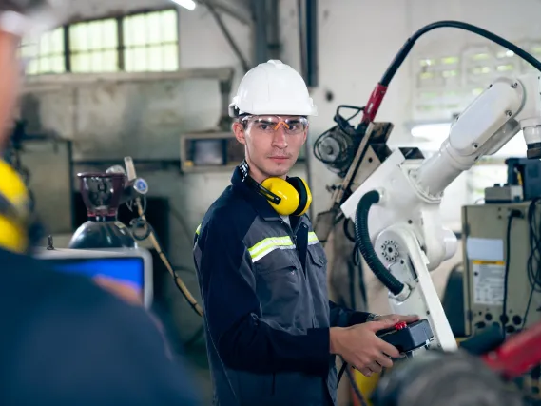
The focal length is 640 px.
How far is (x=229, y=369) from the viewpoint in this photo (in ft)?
5.27

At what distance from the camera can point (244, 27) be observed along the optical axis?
203 inches

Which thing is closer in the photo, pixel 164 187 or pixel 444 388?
pixel 444 388

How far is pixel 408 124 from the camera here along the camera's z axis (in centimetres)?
456

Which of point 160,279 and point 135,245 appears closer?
point 135,245

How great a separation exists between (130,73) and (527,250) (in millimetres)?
3619

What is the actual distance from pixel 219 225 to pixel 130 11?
4453 mm

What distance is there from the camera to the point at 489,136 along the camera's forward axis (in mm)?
1967

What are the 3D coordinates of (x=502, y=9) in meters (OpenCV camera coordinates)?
(1.55, -1.29, 4.25)

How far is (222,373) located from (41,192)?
4260 mm

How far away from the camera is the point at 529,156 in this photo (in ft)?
6.34

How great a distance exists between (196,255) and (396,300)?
760mm

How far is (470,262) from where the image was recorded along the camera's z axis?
3.34 meters

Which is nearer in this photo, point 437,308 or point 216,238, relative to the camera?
point 216,238

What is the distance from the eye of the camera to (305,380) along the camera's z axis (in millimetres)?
1628

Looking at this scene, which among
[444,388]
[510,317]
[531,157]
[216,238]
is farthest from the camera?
[510,317]

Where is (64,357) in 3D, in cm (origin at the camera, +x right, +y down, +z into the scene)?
(-16, 12, 49)

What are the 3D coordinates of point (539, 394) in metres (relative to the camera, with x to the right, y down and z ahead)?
(0.35, 0.25, 0.83)

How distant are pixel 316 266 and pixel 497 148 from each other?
2.44 ft

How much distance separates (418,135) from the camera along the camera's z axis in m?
4.49

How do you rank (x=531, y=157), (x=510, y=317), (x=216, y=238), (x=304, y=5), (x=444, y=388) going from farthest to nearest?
(x=304, y=5)
(x=510, y=317)
(x=531, y=157)
(x=216, y=238)
(x=444, y=388)

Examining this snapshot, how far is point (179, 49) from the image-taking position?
17.6 feet

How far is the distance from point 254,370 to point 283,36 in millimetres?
3910
